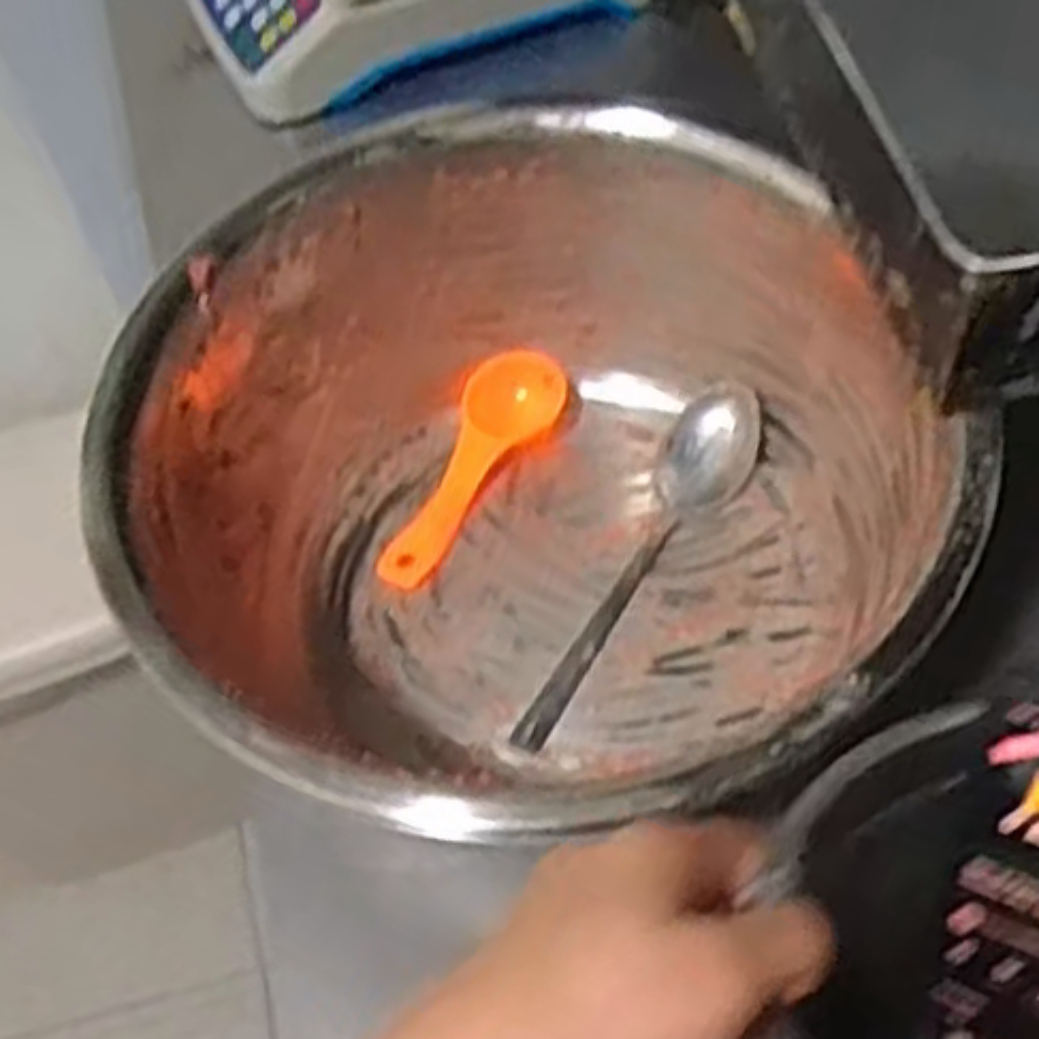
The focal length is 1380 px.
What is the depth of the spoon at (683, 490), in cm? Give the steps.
Edges: (745, 390), (535, 756)
Actual size parallel to the image plane ≈ 16.8 cm
Size in pixels = sqrt((745 - 535)^2 + (756 - 390)^2) = 422 px
Distance = focal length * actual size / size in pixels = 1380 * 16.8 / 422 = 54.9 cm
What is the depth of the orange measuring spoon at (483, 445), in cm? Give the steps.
Edges: (558, 362), (377, 579)
Actual size parallel to the image plane ≈ 11.7 cm
Size in pixels = sqrt((558 - 377)^2 + (579 - 362)^2) = 283 px
Distance = focal length * actual size / size in pixels = 1380 * 11.7 / 283 = 57.1 cm
